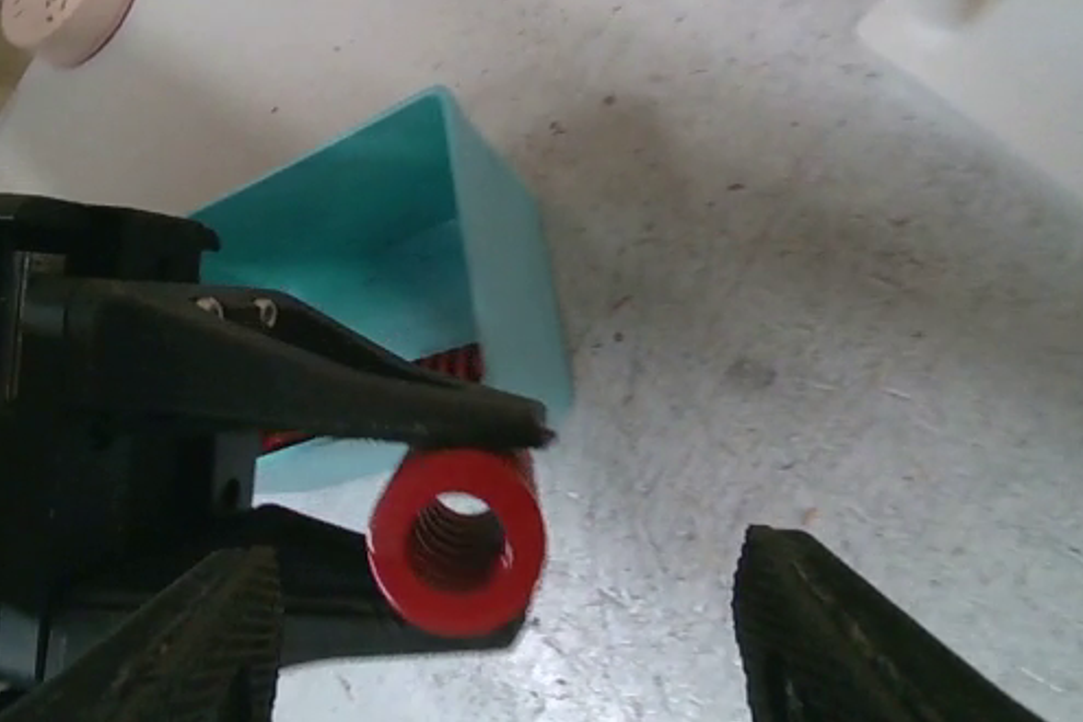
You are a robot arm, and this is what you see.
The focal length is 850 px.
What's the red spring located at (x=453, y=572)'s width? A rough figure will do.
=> 3 centimeters
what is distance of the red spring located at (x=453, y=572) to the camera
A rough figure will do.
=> 15 centimeters
